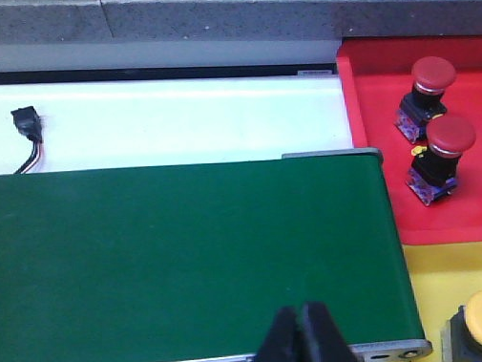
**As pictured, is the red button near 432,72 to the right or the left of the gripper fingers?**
Right

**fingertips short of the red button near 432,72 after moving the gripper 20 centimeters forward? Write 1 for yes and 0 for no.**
1

